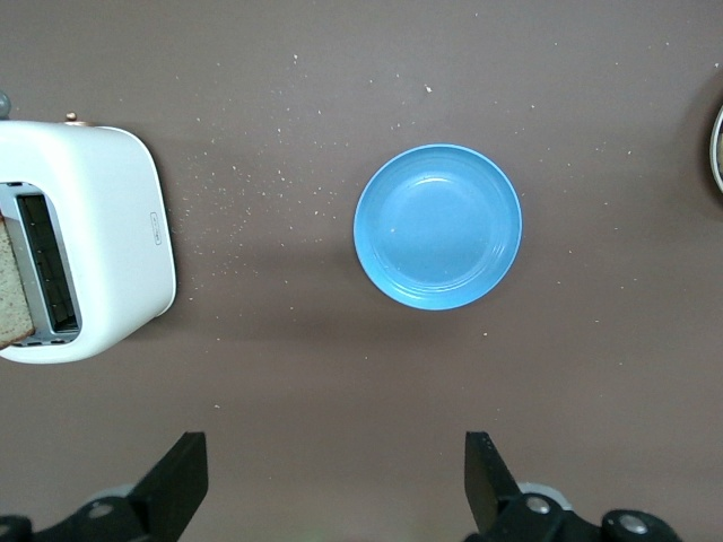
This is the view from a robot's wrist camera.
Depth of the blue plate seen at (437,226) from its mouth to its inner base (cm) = 1.6
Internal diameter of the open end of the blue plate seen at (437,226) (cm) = 18.5
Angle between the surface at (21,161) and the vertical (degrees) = 88
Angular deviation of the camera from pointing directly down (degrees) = 14
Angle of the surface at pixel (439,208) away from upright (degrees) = 88
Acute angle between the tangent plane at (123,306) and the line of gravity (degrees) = 3
